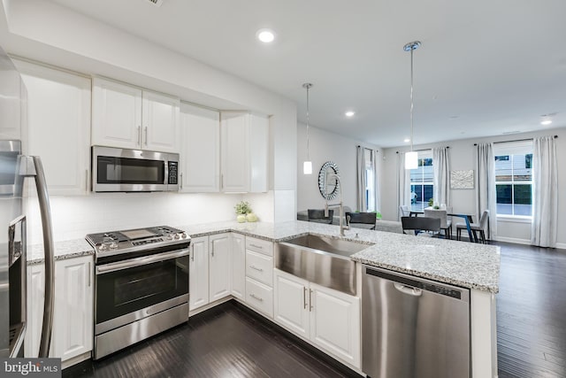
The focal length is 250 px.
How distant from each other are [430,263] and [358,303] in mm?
575

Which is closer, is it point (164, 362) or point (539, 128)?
point (164, 362)

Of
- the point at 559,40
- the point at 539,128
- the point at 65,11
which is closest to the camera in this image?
the point at 65,11

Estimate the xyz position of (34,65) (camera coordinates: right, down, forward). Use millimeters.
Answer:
(-1996, -985, 1968)

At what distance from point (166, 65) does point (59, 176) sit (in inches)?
53.5

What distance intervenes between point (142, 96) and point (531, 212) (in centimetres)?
855

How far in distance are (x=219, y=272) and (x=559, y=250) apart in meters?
7.33

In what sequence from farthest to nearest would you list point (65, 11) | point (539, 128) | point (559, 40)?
point (539, 128)
point (559, 40)
point (65, 11)

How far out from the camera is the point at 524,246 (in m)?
5.84

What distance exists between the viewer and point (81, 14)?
1.90m

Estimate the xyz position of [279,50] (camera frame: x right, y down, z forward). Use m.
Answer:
(-0.03, -1.36, 2.41)

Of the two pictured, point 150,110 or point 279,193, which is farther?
point 279,193

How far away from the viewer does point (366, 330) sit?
69.2 inches

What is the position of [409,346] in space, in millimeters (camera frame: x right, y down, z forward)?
(797, 996, 1553)

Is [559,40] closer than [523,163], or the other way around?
[559,40]

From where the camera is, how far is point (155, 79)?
7.62 ft

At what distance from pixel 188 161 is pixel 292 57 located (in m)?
1.64

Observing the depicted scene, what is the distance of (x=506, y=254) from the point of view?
17.0 ft

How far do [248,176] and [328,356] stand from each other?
2.13m

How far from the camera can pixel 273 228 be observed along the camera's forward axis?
118 inches

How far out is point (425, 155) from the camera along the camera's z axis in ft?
25.1

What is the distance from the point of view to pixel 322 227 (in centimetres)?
297

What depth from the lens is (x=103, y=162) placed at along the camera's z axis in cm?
222
